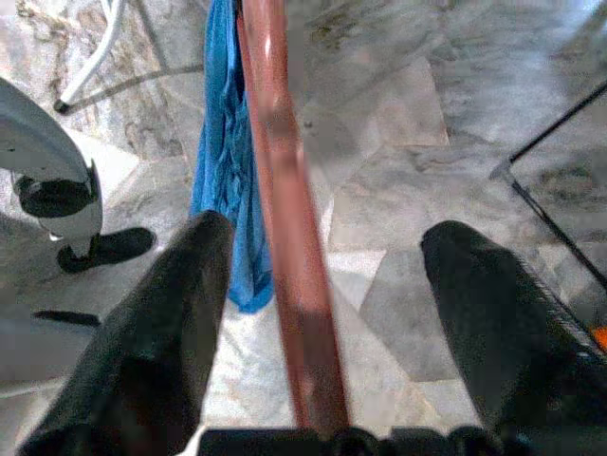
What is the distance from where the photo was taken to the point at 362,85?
1.065 m

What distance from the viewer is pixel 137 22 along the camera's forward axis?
1063 mm

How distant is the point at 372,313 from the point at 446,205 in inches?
13.30

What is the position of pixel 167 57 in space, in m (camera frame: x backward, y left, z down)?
(-1.030, 0.361, -0.449)

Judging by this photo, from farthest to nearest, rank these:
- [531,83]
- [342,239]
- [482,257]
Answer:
[531,83], [342,239], [482,257]

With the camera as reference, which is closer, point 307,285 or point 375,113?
point 307,285

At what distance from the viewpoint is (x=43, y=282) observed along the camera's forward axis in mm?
795

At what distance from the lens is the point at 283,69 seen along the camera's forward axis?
0.467 ft

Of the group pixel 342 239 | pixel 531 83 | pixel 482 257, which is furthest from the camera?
pixel 531 83

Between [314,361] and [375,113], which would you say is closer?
[314,361]

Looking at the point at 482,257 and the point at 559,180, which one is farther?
the point at 559,180

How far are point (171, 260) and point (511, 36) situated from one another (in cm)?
145.7

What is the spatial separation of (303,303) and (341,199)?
33.71 inches

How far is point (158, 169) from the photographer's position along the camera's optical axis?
911 millimetres

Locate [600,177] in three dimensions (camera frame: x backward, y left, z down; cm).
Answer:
(-104.9, -81.8, -13.2)

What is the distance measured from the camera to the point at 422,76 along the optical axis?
1105 mm

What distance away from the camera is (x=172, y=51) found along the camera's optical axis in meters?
1.038

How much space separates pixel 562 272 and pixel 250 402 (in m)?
0.791

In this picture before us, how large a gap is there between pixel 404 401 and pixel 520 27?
1.193 meters

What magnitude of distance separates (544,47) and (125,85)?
1257mm

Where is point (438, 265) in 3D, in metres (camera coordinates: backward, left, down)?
(-0.095, -0.034, 0.010)

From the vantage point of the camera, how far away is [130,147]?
3.031 feet

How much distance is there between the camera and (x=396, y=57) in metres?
1.118
